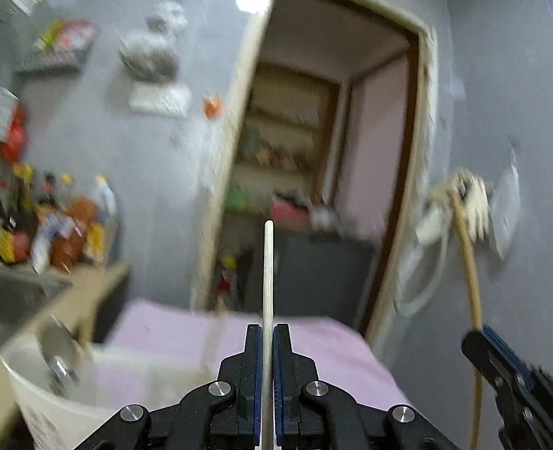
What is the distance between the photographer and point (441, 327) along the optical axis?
2.807 ft

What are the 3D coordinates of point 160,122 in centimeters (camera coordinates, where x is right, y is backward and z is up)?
(-33.5, -74.3, 31.1)

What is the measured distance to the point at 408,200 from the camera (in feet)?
3.33

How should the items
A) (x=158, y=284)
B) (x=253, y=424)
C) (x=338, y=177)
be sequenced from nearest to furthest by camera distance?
(x=253, y=424) < (x=158, y=284) < (x=338, y=177)

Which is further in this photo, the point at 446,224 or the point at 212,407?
the point at 446,224

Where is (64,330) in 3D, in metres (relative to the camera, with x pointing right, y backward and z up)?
(-0.170, -0.166, -0.079)

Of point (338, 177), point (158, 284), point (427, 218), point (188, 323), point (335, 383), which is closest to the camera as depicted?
point (335, 383)

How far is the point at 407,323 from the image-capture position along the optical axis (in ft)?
3.38

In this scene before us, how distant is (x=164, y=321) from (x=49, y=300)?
0.856 ft

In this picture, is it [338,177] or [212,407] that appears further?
[338,177]

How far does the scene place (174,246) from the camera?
2.633 ft

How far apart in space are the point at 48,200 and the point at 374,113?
5.850ft

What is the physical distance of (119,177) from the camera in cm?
73.2

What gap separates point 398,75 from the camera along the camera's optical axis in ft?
4.62

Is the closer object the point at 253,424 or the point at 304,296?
the point at 253,424

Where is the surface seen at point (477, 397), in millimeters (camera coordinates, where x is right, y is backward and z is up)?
(138, -125, -108)

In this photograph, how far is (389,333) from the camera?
1.03 metres

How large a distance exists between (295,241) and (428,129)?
76.0 centimetres

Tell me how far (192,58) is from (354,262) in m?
1.16

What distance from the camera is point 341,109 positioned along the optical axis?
82.90 inches

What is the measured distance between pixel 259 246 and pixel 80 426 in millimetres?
1530

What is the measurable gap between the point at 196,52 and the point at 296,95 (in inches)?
62.92

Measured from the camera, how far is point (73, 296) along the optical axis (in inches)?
18.38
